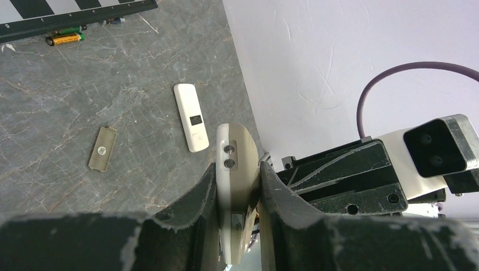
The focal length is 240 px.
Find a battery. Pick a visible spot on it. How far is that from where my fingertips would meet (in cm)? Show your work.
Where the fingertips would meet: at (240, 166), depth: about 14.9 cm
Battery: at (59, 39), depth: about 28.1 cm
Forward = object depth - fingertip depth = 28.1 - 14.9 = 13.2 cm
Right of the fingertips: about -21.3 cm
Down from the fingertips: about -13.1 cm
Distance = sqrt(forward^2 + right^2 + down^2) = sqrt(13.2^2 + (-21.3)^2 + (-13.1)^2) = 28.3 cm
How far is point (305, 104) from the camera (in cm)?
76.3
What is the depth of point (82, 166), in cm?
29.0
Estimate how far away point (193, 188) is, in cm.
10.3
